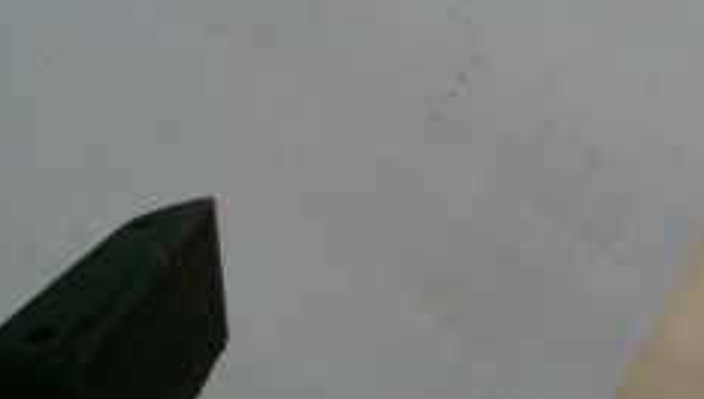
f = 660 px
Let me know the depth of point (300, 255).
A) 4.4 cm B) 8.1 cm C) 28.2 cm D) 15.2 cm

C) 28.2 cm

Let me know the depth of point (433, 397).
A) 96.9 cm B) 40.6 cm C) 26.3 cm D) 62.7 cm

C) 26.3 cm

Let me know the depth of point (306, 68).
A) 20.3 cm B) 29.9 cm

B) 29.9 cm

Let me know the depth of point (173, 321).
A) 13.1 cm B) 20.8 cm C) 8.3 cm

C) 8.3 cm

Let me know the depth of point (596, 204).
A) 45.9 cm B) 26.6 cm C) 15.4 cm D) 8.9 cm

B) 26.6 cm

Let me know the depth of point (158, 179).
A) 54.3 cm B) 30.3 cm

B) 30.3 cm

